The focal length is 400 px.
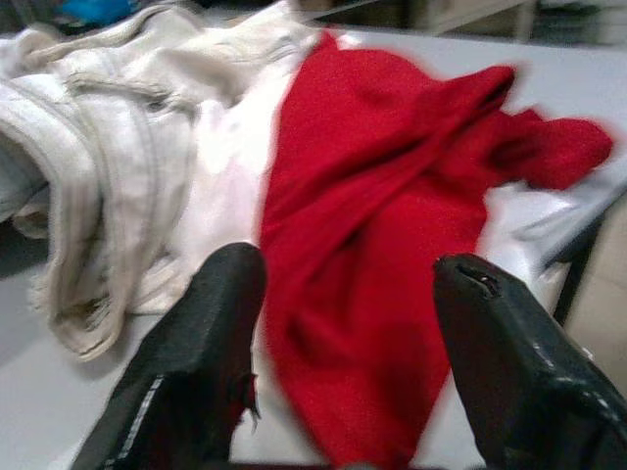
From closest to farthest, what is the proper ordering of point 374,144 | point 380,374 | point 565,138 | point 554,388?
point 554,388 → point 380,374 → point 374,144 → point 565,138

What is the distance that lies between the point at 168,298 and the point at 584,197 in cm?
24.6

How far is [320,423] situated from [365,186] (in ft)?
0.319

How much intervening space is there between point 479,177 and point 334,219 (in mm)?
71

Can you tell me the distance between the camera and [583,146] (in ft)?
0.779

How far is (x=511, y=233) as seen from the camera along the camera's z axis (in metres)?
0.210

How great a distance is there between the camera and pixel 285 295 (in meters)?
0.149

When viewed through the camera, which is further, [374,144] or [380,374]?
[374,144]

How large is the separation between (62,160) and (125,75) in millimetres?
89

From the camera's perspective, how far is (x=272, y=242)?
170 millimetres

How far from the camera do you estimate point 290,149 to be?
0.201m

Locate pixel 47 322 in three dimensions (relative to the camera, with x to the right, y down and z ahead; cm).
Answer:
(-11.2, 3.6, 17.0)

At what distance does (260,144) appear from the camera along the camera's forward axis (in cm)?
21.8

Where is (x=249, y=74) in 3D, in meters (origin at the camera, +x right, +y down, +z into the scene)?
(-0.049, -0.125, 0.309)

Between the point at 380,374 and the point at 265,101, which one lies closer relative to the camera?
the point at 380,374

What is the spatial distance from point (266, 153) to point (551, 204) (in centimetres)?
16.1

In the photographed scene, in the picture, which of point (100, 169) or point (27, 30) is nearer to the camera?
point (100, 169)

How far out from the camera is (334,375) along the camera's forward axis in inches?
5.49

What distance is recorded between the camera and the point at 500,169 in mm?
213

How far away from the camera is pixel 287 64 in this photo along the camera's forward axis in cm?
32.3

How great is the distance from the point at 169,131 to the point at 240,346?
170 mm

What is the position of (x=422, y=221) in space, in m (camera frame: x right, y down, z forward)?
(0.046, -0.006, 0.168)

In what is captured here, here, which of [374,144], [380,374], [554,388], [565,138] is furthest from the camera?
[565,138]
